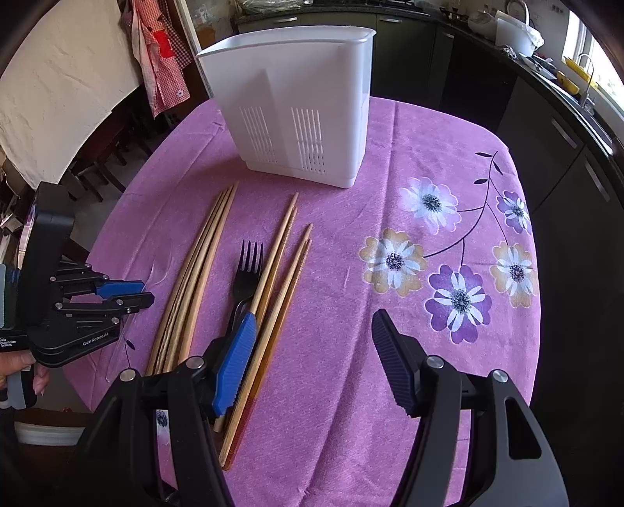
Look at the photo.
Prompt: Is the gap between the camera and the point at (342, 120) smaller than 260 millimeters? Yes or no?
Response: Yes

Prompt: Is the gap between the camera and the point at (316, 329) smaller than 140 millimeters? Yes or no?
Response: No

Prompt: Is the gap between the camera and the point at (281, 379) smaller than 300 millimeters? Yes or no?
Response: Yes

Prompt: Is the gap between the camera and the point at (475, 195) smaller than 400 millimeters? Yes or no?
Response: Yes

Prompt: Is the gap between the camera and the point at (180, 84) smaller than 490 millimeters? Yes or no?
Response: No

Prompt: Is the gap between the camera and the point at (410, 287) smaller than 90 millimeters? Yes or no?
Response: No

